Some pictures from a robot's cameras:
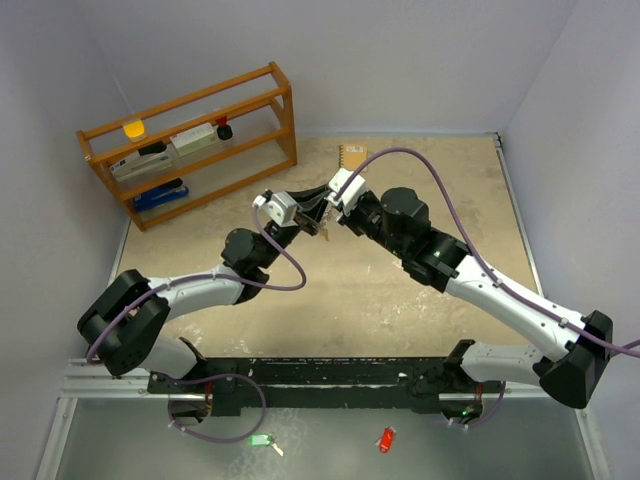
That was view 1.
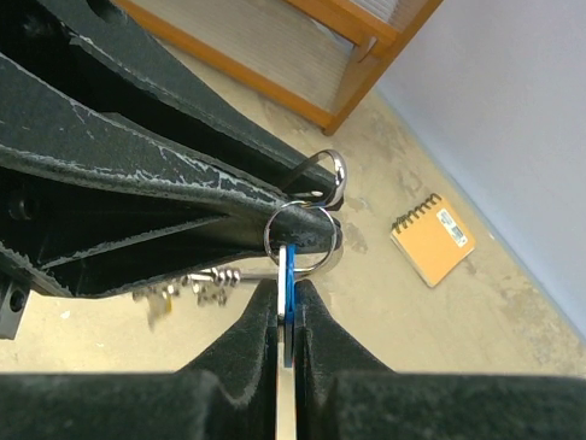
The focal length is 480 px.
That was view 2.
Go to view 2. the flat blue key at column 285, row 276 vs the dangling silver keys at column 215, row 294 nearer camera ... the flat blue key
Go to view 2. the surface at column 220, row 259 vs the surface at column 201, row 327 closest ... the surface at column 220, row 259
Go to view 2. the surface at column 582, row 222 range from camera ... 575 millimeters
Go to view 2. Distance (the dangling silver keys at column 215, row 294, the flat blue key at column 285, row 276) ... 332 millimeters
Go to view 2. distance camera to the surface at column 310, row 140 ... 569 millimeters
